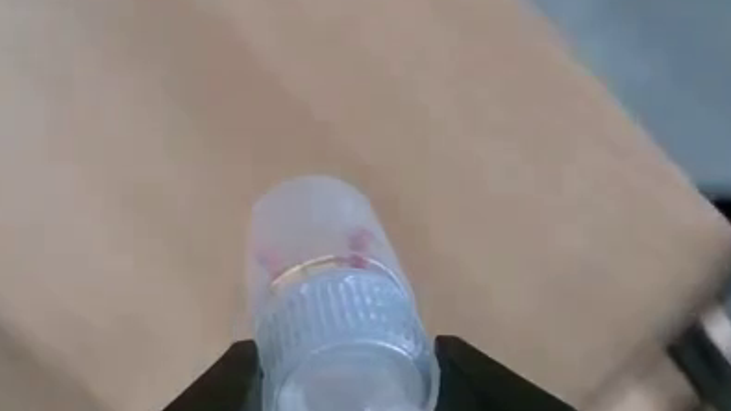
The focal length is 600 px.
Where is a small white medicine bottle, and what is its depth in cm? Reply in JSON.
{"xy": [322, 280], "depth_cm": 10.5}
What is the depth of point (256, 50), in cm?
18.4
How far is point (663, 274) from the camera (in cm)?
20.9
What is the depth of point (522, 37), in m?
0.19
